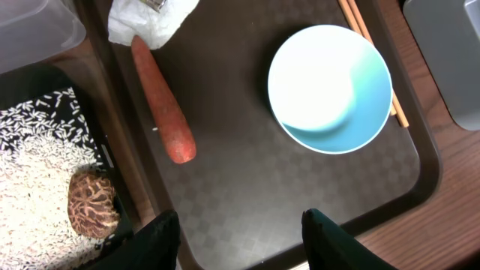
Scanning the photo from top to bottom, do you reach the small light-blue cup seen at (302, 68) before the carrot seen at (170, 121)?
a) no
b) yes
b
Pulling a blind down over this picture from the top, which disappears first: the small light-blue cup seen at (302, 68) or the carrot seen at (170, 121)?
a) the small light-blue cup
b) the carrot
a
Nudge the carrot seen at (170, 121) a little leftward in the picture: are the small light-blue cup seen at (302, 68) and the carrot seen at (170, 121) then further apart or closer together?
a) closer together
b) further apart
b
Using column numbers that increase to the right, is the column of the small light-blue cup seen at (302, 68) the bigger number compared with the carrot seen at (170, 121)?
a) no
b) yes
b
